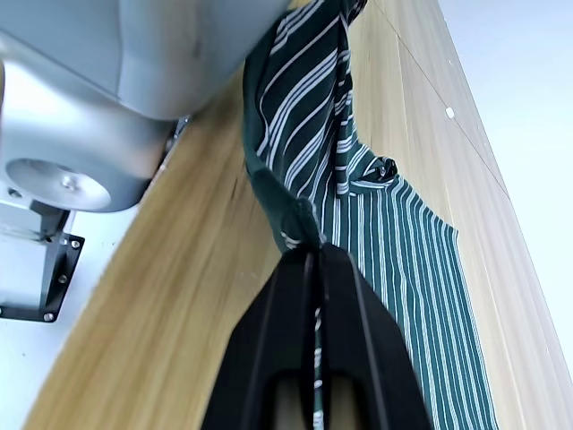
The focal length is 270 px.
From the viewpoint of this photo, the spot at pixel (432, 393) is 25 cm away.
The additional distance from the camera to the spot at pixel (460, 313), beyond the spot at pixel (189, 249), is 18 cm.
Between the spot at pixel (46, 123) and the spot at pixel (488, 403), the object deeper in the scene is the spot at pixel (488, 403).
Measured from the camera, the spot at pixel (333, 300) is 7 cm away.
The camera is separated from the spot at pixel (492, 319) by 39 cm.
